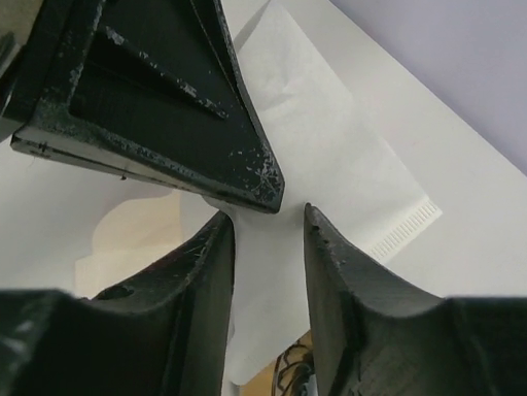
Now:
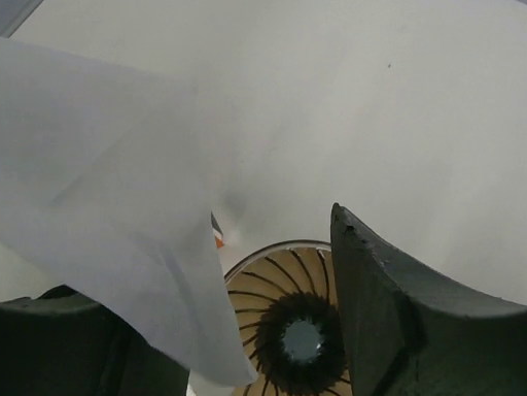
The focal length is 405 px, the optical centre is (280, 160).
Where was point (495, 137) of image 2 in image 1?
[468, 256]
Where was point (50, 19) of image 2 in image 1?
hidden
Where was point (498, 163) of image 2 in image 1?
[466, 279]
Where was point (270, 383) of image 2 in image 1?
out of view
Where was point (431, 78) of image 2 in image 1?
[428, 192]
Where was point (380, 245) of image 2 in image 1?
on the gripper
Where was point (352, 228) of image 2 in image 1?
on the gripper
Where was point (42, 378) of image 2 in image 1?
on the gripper
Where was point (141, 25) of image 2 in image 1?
hidden
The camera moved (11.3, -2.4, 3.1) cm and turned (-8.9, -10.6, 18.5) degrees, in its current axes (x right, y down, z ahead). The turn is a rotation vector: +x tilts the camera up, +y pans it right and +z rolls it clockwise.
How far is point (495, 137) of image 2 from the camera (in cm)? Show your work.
Same point in image 1: (468, 256)
Lens distortion: small
Without the rotation = (468, 256) rotated by (8.9, 10.6, -18.5) degrees = (578, 116)
Disparity in x = 578 - 495 = 83 px
Pixels from centre = 578 - 280 = 298 px
Depth = (focal length * move right - pixels from centre * move ahead) / disparity = (405 * 11.3 - 298 * 3.1) / 83 = (4576.5 - 923.8) / 83 = 3652.7 / 83 = 44.0 cm
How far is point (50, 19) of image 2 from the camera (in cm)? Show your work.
Same point in image 1: hidden, so can't triangulate
Depth: about 50.7 cm
